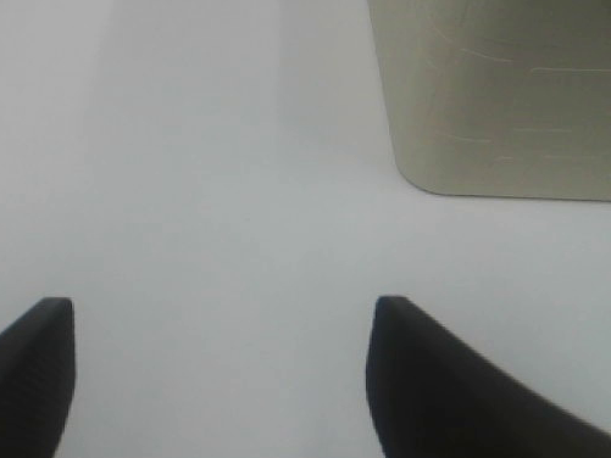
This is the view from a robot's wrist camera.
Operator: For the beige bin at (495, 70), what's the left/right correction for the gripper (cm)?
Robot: right by 15.7
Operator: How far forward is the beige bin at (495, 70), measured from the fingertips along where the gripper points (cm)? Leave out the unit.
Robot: 23.5
